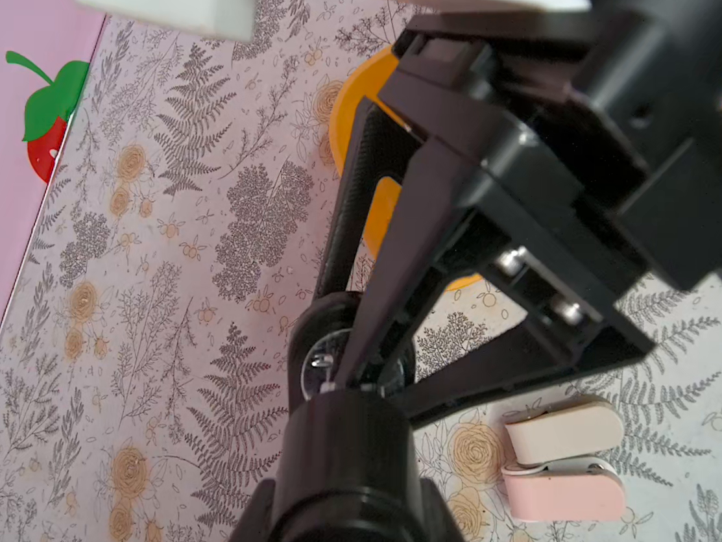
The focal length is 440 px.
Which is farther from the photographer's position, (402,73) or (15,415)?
(15,415)

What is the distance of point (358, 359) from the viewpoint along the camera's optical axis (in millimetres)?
104

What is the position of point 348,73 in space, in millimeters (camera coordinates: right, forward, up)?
(-12, 385, 166)

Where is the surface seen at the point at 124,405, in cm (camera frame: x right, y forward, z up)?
(-22.8, 41.9, -12.0)

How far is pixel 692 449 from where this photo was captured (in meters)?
0.269

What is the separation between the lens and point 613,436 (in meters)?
0.249

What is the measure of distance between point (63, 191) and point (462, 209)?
559 mm

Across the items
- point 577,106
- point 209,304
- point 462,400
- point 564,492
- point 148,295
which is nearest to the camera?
point 577,106

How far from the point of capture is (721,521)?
0.856 ft

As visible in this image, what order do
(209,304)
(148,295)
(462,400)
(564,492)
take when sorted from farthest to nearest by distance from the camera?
(148,295) → (209,304) → (564,492) → (462,400)

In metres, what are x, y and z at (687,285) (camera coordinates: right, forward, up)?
(0.060, 0.082, -0.002)

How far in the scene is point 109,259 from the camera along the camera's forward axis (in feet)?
1.486

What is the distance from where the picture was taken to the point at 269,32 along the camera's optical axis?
424 mm

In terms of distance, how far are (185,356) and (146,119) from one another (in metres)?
0.248

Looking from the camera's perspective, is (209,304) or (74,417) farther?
(74,417)

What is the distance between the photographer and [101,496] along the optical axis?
1.356 feet

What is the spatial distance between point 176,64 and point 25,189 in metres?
0.240

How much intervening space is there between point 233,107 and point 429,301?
1.299 ft

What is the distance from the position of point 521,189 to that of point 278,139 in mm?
359

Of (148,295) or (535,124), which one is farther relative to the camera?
(148,295)

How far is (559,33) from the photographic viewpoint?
0.237 feet

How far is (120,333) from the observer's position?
43.3cm

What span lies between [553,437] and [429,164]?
0.758 feet
